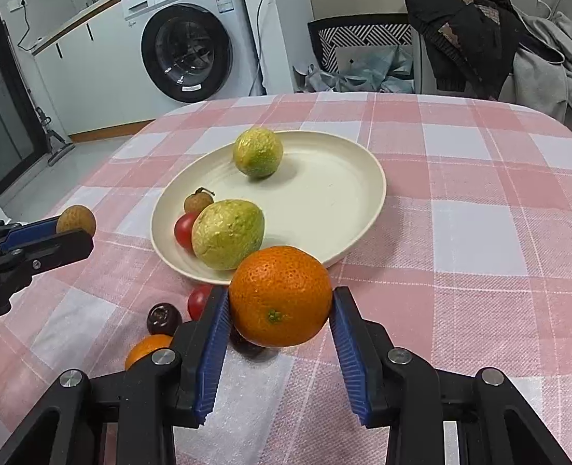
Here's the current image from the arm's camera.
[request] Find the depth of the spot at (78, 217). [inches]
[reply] It's roughly 6.6in from the lens.
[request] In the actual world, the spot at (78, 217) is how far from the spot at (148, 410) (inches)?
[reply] roughly 6.2in
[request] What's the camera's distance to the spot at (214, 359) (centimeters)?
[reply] Looks like 8.8cm.
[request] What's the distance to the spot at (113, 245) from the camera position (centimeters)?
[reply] Looks like 28.8cm.
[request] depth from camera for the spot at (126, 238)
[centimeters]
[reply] Roughly 29.2cm from the viewpoint.
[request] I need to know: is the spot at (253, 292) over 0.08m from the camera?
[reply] yes
